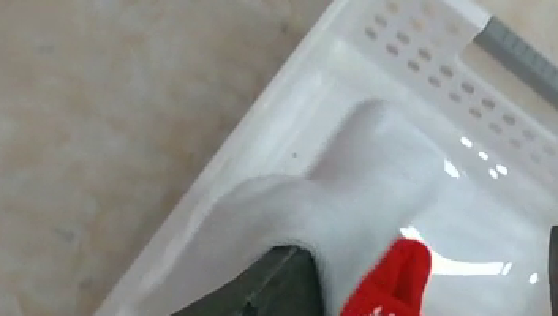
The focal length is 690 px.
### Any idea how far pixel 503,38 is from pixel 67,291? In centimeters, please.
23.7 centimeters.

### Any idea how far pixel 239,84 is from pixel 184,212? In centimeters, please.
12.0 centimeters.

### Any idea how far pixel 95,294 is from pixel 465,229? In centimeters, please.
19.4 centimeters.

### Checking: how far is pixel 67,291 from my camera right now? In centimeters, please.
34.2 centimeters.

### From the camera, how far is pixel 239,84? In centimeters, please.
37.9 centimeters.

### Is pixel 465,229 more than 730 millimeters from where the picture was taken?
No.

